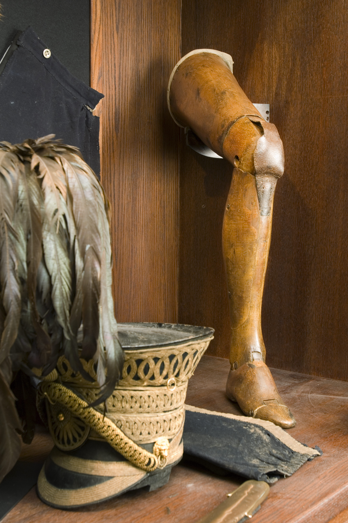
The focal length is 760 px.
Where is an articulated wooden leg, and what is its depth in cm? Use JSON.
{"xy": [249, 298], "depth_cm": 140.8}
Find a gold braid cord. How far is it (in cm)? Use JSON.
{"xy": [99, 425], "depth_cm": 102.5}
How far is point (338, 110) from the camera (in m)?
1.612
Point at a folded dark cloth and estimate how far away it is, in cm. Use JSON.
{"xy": [242, 445], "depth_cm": 116.6}
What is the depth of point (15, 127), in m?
1.460
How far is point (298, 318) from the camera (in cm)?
168.7
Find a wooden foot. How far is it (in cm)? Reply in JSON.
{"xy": [258, 394], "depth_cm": 133.1}
